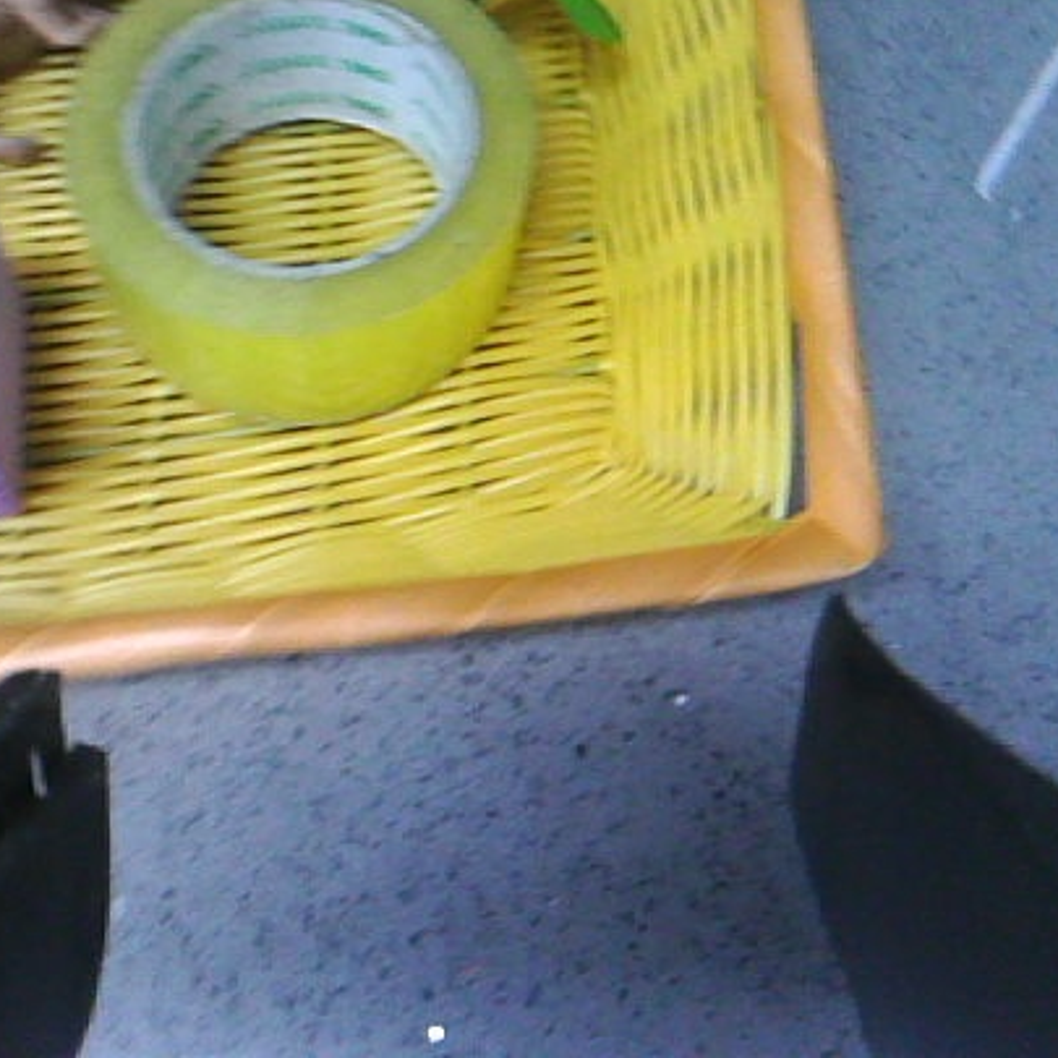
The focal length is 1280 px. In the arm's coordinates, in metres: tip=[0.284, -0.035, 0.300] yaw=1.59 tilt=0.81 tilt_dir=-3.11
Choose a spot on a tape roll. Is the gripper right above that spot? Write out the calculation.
Tape roll: at (257, 40)
Spot straight below the gripper: (461, 921)
Offset right in the picture ≈ -0.046 m
Offset up in the picture ≈ 0.205 m
Picture right, in the arm's axes = (cos(yaw), sin(yaw)) = (cos(1.59), sin(1.59)) = (-0.019, 1.000)
Picture up, in the arm's axes = (-sin(yaw), cos(yaw)) = (-1.000, -0.019)
Move = offset right × picture right + offset up × picture up = -0.046 × (-0.019, 1.000) + 0.205 × (-1.000, -0.019) = (-0.204, -0.050) m
New position = tip + move = (0.284, -0.035) + (-0.204, -0.050) = (0.080, -0.085) m
Length of the move = √((-0.204)² + (-0.050)²) = 0.210 m
Lined up (within 0.02 m)? 0.210 ≥ 0.02, so no
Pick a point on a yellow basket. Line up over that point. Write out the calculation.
Yellow basket: at (612, 458)
Spot straight below the gripper: (461, 921)
Offset right in the picture ≈ 0.040 m
Offset up in the picture ≈ 0.104 m
Picture right, in the arm's axes = (cos(yaw), sin(yaw)) = (cos(1.59), sin(1.59)) = (-0.019, 1.000)
Picture up, in the arm's axes = (-sin(yaw), cos(yaw)) = (-1.000, -0.019)
Move = offset right × picture right + offset up × picture up = 0.040 × (-0.019, 1.000) + 0.104 × (-1.000, -0.019) = (-0.105, 0.038) m
New position = tip + move = (0.284, -0.035) + (-0.105, 0.038) = (0.179, 0.003) m
Length of the move = √((-0.105)² + 0.038²) = 0.112 m
Already lined up (within 0.02 m)? 0.112 ≥ 0.02, so no
